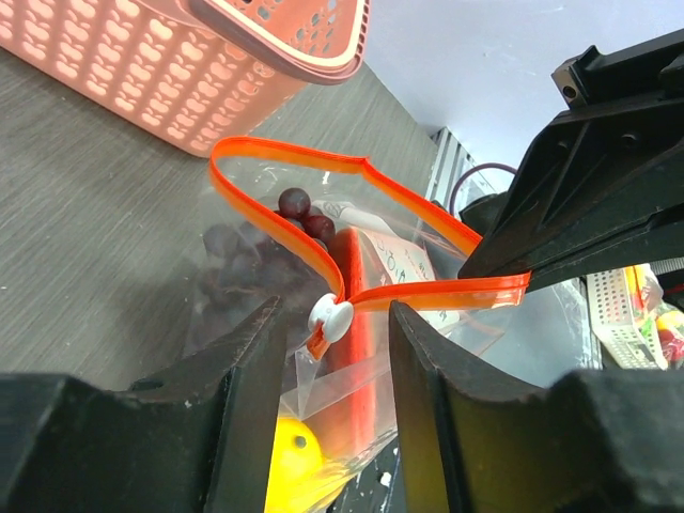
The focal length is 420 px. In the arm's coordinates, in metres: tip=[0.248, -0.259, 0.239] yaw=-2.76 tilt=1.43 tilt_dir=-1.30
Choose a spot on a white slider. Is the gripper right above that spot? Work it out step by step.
White slider: pixel (336, 317)
Where the gripper would land: (335, 306)
Offset right in the image ~ 0.002 m
Offset up in the image ~ -0.004 m
Image right, in the arm's axes = (cos(yaw), sin(yaw)) = (cos(-2.76), sin(-2.76)) = (-0.928, -0.372)
Image up, in the arm's axes = (-sin(yaw), cos(yaw)) = (0.372, -0.928)
Move = offset right * image right + offset up * image up = 0.002 * (-0.928, -0.372) + (-0.004) * (0.372, -0.928) = (-0.003, 0.003) m
Goal = tip + move = (0.248, -0.259) + (-0.003, 0.003) = (0.245, -0.256) m
Length of the move = sqrt((-0.003)**2 + 0.003**2) = 0.004 m
Lined up (within 0.02 m)? 0.004 < 0.02, so yes
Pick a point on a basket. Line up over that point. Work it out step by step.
Basket: pixel (153, 59)
Where the gripper would land: (335, 306)
Offset right in the image ~ -0.072 m
Offset up in the image ~ 0.209 m
Image right, in the arm's axes = (cos(yaw), sin(yaw)) = (cos(-2.76), sin(-2.76)) = (-0.928, -0.372)
Image up, in the arm's axes = (-sin(yaw), cos(yaw)) = (0.372, -0.928)
Move = offset right * image right + offset up * image up = -0.072 * (-0.928, -0.372) + 0.209 * (0.372, -0.928) = (0.145, -0.167) m
Goal = tip + move = (0.248, -0.259) + (0.145, -0.167) = (0.393, -0.426) m
Length of the move = sqrt(0.145**2 + (-0.167)**2) = 0.221 m
Already lined up (within 0.02 m)? 0.221 >= 0.02, so no
